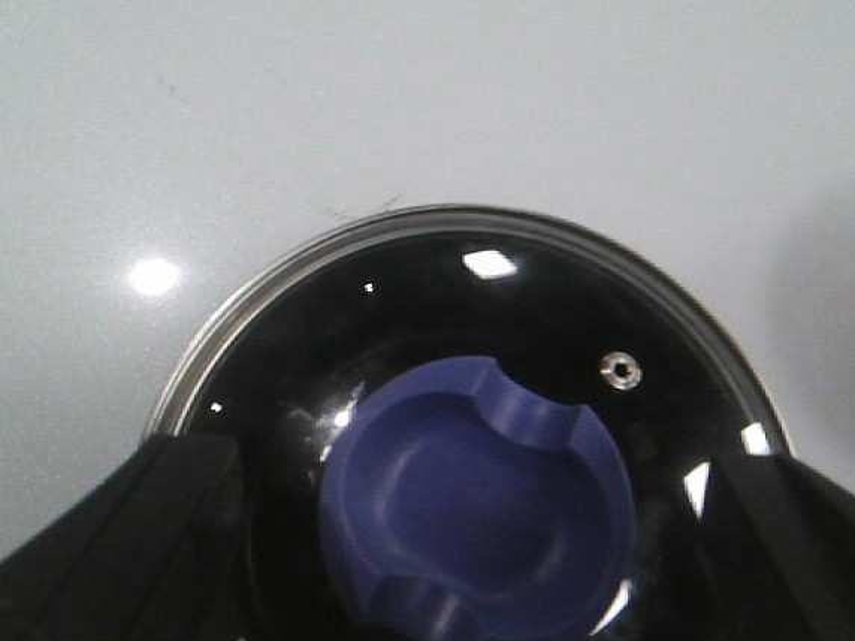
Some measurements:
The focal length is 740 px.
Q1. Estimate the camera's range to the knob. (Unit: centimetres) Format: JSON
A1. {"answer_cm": 14.0}

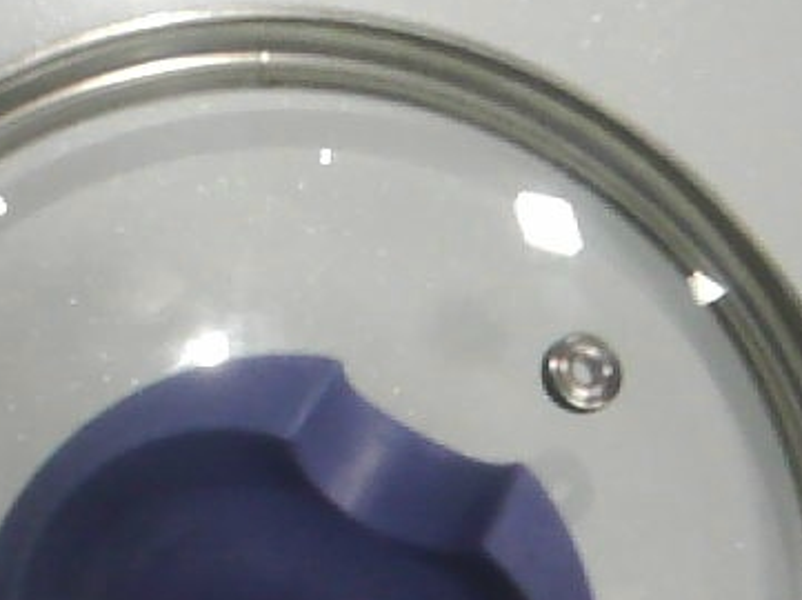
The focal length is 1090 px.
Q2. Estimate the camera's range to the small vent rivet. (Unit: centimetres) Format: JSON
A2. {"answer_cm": 15.6}

